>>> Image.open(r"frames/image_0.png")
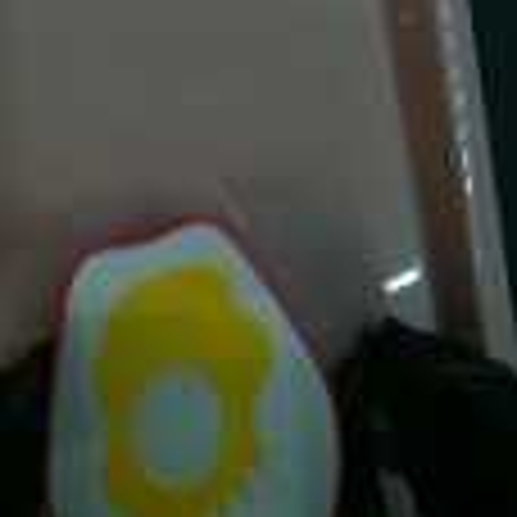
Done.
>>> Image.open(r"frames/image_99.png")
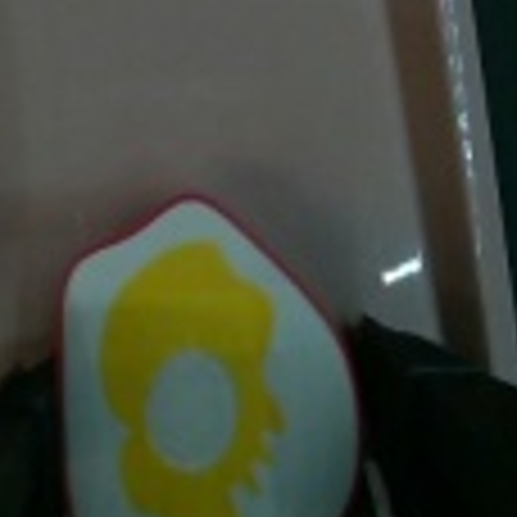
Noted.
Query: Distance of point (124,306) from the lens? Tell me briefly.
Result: Estimated at 12.4 centimetres.
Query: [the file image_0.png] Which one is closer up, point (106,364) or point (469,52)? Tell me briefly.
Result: Point (106,364) is nearer.
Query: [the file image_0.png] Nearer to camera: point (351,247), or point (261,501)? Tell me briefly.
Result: I'd say point (261,501).
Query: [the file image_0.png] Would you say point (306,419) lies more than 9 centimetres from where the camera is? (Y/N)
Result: Y
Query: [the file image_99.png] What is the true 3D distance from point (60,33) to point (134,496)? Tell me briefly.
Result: My estimate is 6.9 centimetres.
